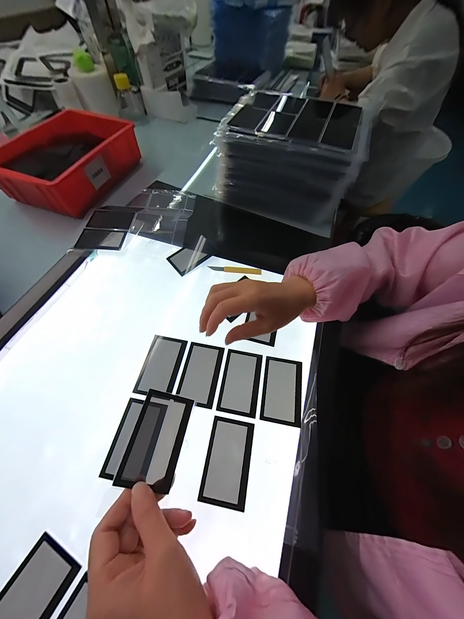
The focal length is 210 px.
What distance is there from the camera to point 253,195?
0.45m

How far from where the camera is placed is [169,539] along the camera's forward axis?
162 millimetres

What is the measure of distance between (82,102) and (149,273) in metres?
0.71

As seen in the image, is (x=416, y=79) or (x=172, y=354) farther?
(x=416, y=79)

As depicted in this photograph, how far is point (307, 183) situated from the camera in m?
0.39

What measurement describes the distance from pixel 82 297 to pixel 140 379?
0.605ft

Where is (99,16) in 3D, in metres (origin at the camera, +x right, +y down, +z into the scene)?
(-0.382, -0.843, 0.600)

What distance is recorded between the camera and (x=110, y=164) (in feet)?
1.65

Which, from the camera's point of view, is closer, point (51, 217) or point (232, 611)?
point (232, 611)

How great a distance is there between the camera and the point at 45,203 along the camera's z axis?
18.04 inches

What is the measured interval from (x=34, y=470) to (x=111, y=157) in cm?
60.8

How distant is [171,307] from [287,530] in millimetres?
327

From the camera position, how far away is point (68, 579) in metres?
0.20

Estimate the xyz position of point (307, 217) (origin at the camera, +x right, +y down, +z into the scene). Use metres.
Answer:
(0.168, -0.204, 0.462)

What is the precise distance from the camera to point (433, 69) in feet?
2.28

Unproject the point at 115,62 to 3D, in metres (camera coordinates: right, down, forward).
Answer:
(-0.365, -0.771, 0.651)

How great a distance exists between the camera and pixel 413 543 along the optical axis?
0.637 ft

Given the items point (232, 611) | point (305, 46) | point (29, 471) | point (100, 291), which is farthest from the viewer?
point (305, 46)

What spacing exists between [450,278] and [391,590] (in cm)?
32.6

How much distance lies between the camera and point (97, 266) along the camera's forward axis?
37.5 centimetres

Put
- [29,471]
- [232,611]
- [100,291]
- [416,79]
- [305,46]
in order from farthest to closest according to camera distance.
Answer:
[305,46], [416,79], [100,291], [29,471], [232,611]

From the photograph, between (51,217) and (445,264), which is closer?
(445,264)

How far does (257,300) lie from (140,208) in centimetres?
41.8
